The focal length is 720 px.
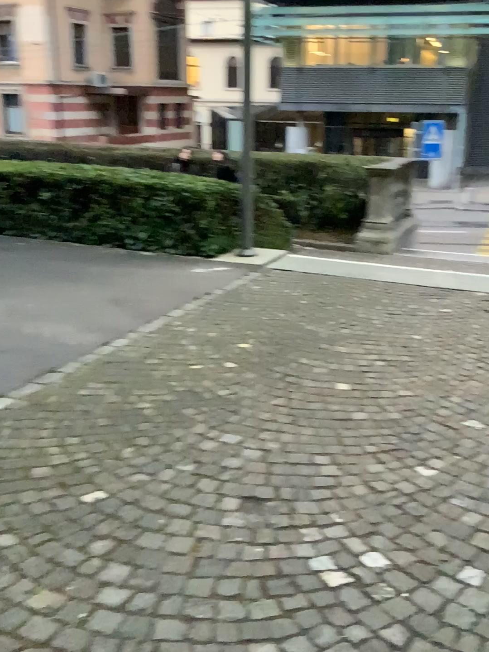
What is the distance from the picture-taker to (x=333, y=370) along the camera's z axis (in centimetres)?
431

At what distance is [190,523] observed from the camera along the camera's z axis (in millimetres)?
2714

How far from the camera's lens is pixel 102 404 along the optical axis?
3767mm

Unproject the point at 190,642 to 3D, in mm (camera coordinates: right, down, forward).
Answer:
(-155, 920, 2112)

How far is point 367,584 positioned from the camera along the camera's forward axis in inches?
93.5

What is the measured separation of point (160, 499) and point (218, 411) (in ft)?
2.97

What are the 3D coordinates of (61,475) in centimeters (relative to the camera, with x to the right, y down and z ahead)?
(-76, 63, 304)

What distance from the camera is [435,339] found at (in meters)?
4.87

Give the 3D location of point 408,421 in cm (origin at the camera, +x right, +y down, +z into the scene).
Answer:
(83, 48, 363)

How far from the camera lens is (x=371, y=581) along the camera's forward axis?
2.39m

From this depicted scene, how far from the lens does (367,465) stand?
3.18 meters

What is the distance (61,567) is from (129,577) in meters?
0.24

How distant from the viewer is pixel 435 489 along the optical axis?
2.98m

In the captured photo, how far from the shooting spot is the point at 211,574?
2420 millimetres

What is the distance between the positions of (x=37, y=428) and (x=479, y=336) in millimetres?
3011
